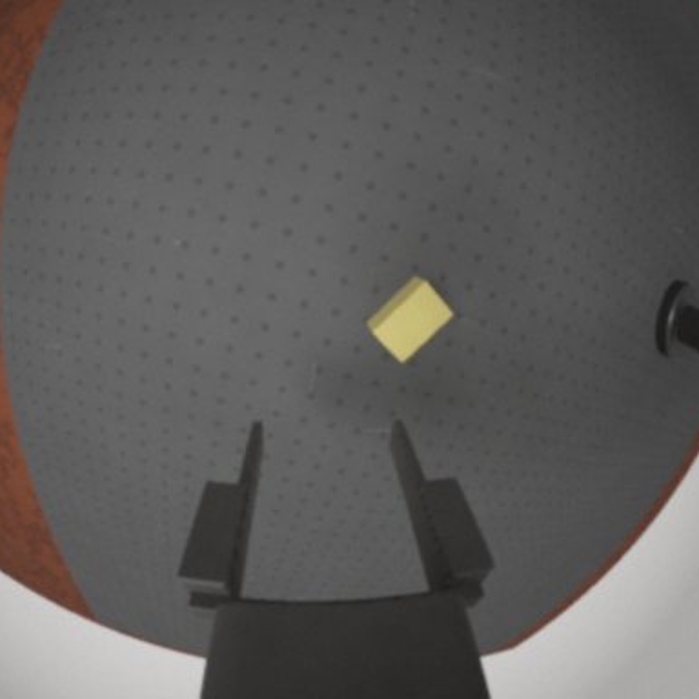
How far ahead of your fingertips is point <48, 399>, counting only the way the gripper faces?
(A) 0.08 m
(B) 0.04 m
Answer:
A
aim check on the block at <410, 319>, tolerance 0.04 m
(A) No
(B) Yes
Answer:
A
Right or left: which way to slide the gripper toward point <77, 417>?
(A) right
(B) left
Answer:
B
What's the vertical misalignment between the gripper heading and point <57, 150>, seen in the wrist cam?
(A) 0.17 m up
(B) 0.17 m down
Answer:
A
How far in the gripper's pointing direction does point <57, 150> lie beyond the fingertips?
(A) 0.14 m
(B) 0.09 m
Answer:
B
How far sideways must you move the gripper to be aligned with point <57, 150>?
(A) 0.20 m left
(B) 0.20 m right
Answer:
A
